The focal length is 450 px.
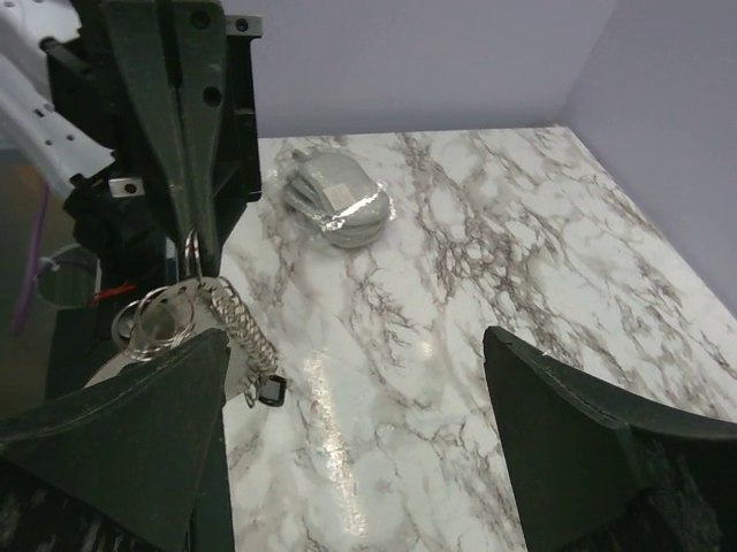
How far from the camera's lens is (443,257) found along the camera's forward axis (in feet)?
2.082

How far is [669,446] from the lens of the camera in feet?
0.182

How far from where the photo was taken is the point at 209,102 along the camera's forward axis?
0.206 m

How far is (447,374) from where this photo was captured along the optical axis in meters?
0.521

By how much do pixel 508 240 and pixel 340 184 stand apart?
0.266 metres

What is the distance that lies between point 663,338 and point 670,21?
493 mm

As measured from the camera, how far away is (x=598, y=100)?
84.2cm

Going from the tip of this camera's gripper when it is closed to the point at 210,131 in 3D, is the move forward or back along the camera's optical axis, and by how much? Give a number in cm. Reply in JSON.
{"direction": "forward", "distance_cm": 5.2}

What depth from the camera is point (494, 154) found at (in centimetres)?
81.1

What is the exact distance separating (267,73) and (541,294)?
0.528 m

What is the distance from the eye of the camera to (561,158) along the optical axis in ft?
2.749

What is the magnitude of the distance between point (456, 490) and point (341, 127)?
62.0 centimetres

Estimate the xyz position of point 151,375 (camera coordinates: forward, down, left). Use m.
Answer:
(0.101, 0.022, 0.050)

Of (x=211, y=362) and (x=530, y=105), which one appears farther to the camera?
(x=530, y=105)

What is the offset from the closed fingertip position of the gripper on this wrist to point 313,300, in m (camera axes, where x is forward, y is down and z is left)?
(0.409, 0.008, 0.065)

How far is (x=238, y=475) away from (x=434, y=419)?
0.673 feet

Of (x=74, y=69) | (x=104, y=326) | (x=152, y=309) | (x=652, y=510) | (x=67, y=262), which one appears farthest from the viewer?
(x=67, y=262)

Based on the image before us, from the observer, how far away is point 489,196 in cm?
73.5

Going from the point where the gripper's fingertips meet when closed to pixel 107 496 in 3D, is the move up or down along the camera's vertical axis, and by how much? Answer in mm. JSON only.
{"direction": "down", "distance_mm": 20}

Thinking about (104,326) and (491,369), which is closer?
(491,369)

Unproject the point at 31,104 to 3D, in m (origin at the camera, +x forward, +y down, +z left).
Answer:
(0.399, -0.156, 0.304)

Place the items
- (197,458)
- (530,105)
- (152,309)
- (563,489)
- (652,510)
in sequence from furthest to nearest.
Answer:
1. (530,105)
2. (152,309)
3. (197,458)
4. (563,489)
5. (652,510)

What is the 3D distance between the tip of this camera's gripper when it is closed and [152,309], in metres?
0.081

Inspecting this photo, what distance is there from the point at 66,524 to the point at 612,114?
37.59 inches

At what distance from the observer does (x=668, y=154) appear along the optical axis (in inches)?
28.55

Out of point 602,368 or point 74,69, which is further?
point 602,368

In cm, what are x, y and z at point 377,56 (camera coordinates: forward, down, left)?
(72.8, -35.9, -0.9)
